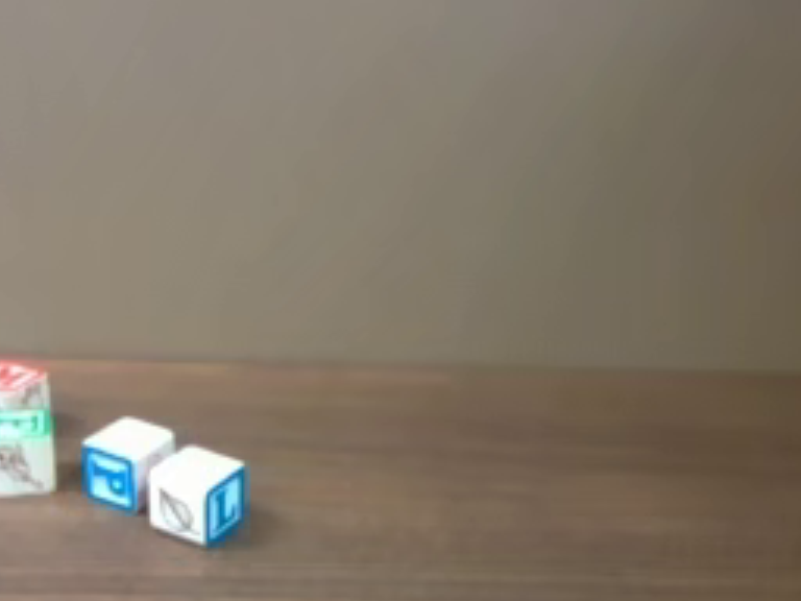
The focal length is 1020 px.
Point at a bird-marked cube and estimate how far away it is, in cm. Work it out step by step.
Location: (195, 477)
Edges: (151, 496), (245, 496)
Apparent size = 245 - 151 = 94 px
Real size ~ 4.1 cm
Depth = focal length * real size / apparent size = 1020 * 4.1 / 94 = 44.5 cm
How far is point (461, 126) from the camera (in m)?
0.584
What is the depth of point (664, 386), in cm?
64.7
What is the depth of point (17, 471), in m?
0.469
